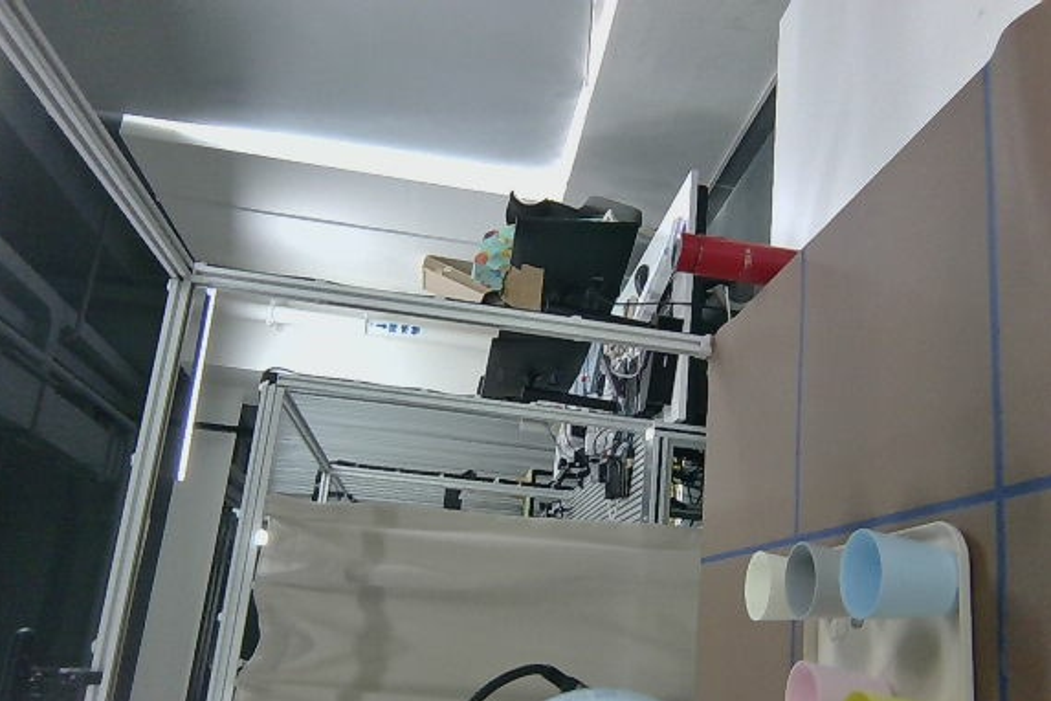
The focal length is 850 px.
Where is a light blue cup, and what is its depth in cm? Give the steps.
Location: (894, 577)
Opposite edges: (898, 536), (898, 617)
Apparent size = 617 − 536 = 81 px
Physical size ≈ 6.7 cm
Depth = focal length × physical size ÷ apparent size = 850 × 6.7 ÷ 81 = 70.3 cm
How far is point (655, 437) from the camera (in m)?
2.144
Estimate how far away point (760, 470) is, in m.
1.228
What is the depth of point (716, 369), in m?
1.500
